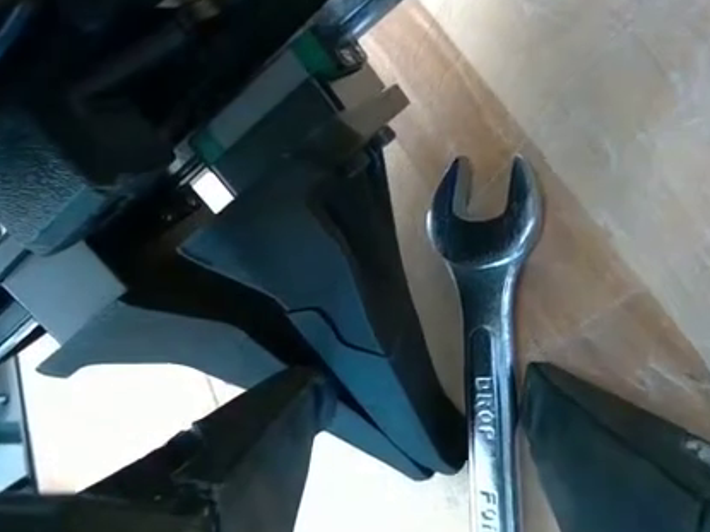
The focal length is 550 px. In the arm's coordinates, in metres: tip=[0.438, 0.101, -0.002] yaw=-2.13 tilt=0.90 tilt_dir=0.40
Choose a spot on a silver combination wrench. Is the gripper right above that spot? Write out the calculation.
Silver combination wrench: pixel (488, 375)
Where the gripper would land: (421, 385)
Error right in the image ≈ 0.009 m
Error up in the image ≈ 0.002 m
Image right, in the arm's axes = (cos(yaw), sin(yaw)) = (cos(-2.13), sin(-2.13)) = (-0.531, -0.848)
Image up, in the arm's axes = (-sin(yaw), cos(yaw)) = (0.848, -0.531)
Move = error right * image right + error up * image up = 0.009 * (-0.531, -0.848) + 0.002 * (0.848, -0.531) = (-0.003, -0.009) m
Target = tip + move = (0.438, 0.101) + (-0.003, -0.009) = (0.435, 0.092) m
Distance to move = sqrt((-0.003)^2 + (-0.009)^2) = 0.009 m
Lined up (within 0.02 m)? 0.009 < 0.02, so yes
